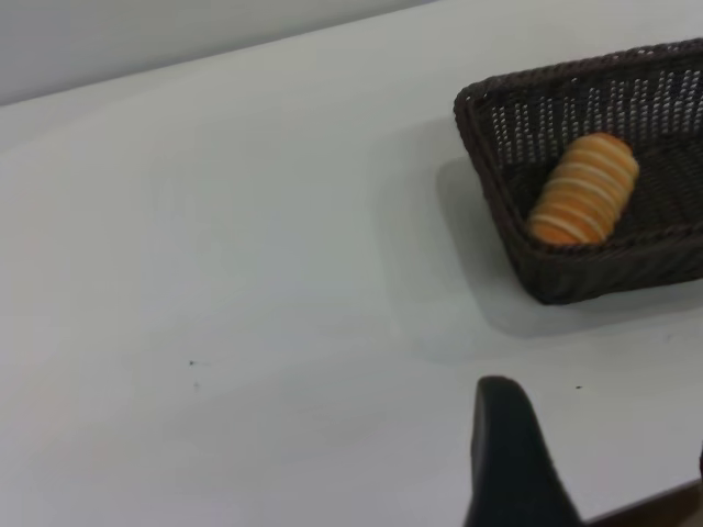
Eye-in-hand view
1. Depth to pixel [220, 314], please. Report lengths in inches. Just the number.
21.7
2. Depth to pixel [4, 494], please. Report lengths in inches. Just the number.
18.7
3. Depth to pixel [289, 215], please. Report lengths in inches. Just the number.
23.8
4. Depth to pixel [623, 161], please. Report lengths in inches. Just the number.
21.5
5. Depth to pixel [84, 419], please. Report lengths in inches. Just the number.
19.9
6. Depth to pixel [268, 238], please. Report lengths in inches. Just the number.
23.3
